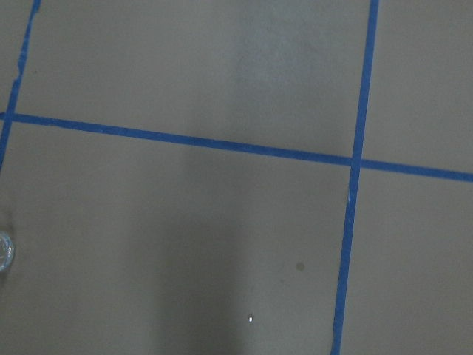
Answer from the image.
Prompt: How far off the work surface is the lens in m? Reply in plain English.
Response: The camera is at 0.377 m.

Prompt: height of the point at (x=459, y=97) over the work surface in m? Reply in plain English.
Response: Its height is 0.000 m.

